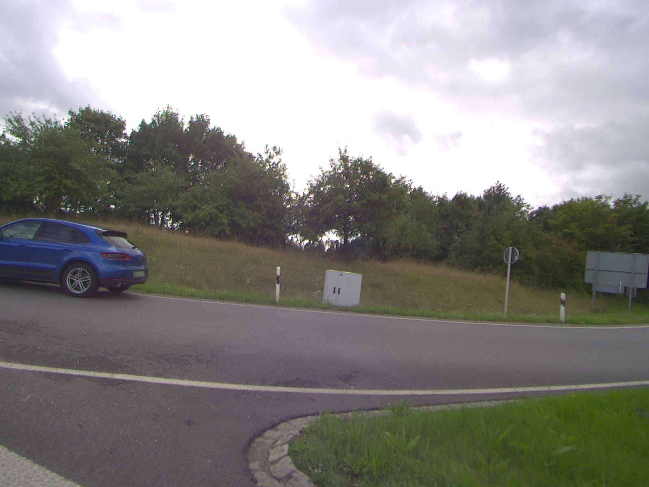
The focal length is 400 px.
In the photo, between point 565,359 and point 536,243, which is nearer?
point 565,359

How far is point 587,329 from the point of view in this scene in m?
14.1

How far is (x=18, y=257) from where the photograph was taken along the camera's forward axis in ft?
27.0

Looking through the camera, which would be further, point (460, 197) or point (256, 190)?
point (460, 197)

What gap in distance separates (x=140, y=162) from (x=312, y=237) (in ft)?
77.0

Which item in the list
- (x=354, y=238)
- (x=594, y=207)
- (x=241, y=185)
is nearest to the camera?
(x=354, y=238)

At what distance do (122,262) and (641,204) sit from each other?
5443 cm

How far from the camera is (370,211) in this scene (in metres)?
21.9

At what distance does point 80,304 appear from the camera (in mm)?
7603

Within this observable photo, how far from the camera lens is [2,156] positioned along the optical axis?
22449 mm

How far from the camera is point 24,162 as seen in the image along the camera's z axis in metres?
22.4

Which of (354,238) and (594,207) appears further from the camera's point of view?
(594,207)

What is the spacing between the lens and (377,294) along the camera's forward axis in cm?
1764

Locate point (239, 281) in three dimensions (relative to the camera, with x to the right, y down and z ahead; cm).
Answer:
(-351, 151, 1619)

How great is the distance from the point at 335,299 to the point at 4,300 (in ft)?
28.2

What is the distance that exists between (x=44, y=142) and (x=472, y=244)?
31837 millimetres

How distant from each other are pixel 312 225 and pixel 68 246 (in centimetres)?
1673

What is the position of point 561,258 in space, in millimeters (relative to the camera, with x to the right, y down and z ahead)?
(18571, 1134, 32404)

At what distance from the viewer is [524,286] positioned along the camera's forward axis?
27766 millimetres

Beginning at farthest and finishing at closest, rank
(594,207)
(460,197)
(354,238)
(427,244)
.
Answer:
(460,197)
(594,207)
(427,244)
(354,238)

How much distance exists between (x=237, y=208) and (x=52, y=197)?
12.0 metres

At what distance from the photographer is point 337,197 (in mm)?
21266

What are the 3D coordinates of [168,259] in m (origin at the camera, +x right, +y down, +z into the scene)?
(-6.99, 0.71, 17.62)
